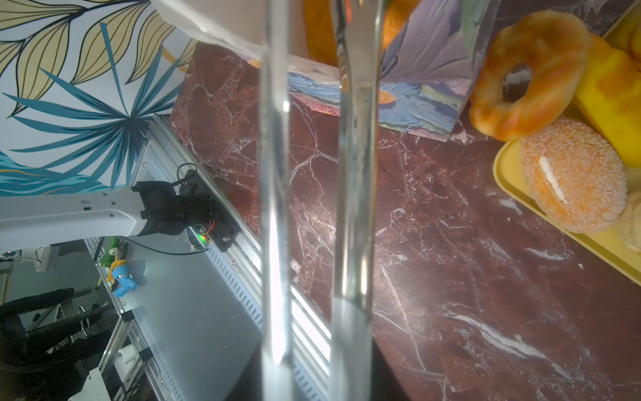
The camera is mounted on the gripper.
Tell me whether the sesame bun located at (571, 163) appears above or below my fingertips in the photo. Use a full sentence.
The sesame bun located at (571, 163) appears above the fingertips in the photo.
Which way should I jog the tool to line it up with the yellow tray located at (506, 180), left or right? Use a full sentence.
Horizontally, the yellow tray located at (506, 180) is offset from the gripper to the right.
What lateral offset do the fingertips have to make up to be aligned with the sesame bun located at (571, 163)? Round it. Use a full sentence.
The lateral move that lines the hand up with the sesame bun located at (571, 163) is 23 cm right.
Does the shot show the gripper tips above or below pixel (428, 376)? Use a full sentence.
The gripper tips appear above pixel (428, 376) in the shot.
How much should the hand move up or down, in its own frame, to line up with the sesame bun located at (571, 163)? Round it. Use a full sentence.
According to the wrist camera, the sesame bun located at (571, 163) sits relative to the claw's center line at 2 cm up.
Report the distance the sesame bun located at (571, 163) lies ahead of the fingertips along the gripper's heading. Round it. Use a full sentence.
The approach-axis offset between the TCP and the sesame bun located at (571, 163) is 13 cm.
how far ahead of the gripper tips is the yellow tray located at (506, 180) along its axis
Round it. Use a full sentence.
Along the gripper's pointing direction, the yellow tray located at (506, 180) lies ahead of the fingertips by 18 cm.
